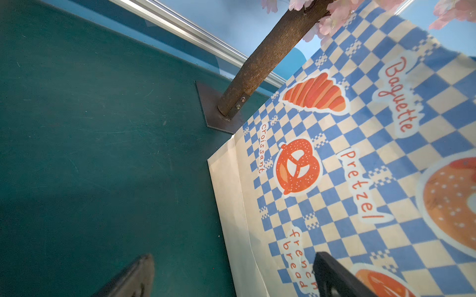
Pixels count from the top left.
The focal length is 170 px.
Q1. Is the gap between the fingertips and the tree trunk at 270,51 smaller than 18 cm? (yes/no)
A1. No.

